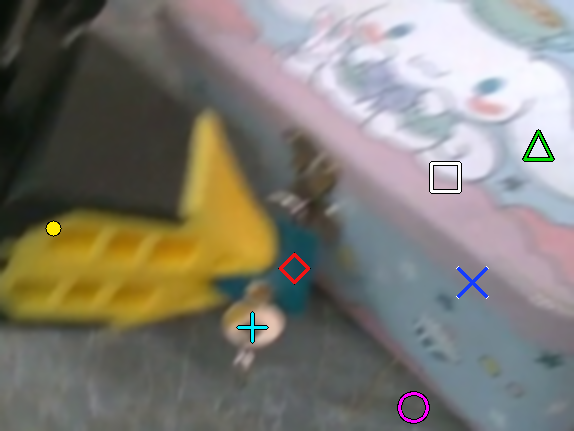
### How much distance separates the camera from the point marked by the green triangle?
20.5 centimeters

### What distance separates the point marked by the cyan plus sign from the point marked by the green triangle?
8.8 centimeters

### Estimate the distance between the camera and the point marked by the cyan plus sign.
20.7 centimeters

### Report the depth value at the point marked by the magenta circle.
24.3 centimeters

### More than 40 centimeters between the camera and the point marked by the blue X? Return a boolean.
False

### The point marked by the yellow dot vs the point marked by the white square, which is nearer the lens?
The point marked by the yellow dot

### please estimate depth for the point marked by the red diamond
22.4 centimeters

